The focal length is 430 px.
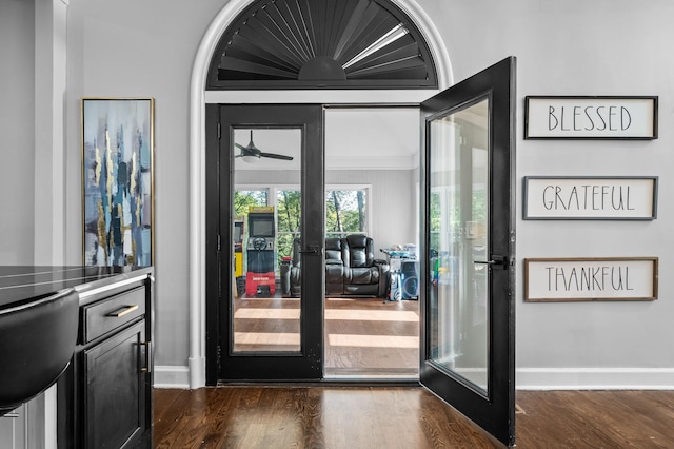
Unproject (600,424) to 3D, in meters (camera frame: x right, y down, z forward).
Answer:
(1.46, 1.11, 2.39)

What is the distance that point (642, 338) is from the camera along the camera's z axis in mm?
2936

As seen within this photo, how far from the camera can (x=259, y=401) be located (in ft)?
8.83

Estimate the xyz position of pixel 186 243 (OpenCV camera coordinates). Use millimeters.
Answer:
(-1028, 133, 2953)

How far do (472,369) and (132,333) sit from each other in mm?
1801

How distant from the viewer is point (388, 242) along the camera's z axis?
8477 mm

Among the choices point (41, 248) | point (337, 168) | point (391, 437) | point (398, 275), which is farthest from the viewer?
point (337, 168)

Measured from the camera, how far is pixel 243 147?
3004mm

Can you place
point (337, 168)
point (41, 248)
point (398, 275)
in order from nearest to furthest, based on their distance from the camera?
1. point (41, 248)
2. point (398, 275)
3. point (337, 168)

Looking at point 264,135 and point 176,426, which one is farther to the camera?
point 264,135

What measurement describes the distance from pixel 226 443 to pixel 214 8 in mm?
2693

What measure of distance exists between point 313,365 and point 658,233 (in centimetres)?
251

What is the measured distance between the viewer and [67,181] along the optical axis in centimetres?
289

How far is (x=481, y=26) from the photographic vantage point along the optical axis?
2.93 metres

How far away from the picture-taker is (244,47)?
299 centimetres

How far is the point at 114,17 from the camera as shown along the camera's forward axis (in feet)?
9.59

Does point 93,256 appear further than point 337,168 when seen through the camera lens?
No

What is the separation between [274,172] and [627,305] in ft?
8.40

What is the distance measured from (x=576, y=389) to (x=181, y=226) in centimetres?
289

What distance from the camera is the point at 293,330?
2998 millimetres

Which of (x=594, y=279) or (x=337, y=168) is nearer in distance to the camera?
(x=594, y=279)

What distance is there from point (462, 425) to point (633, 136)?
2200mm

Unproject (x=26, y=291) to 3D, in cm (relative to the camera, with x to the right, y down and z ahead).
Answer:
(-82, 18, 114)
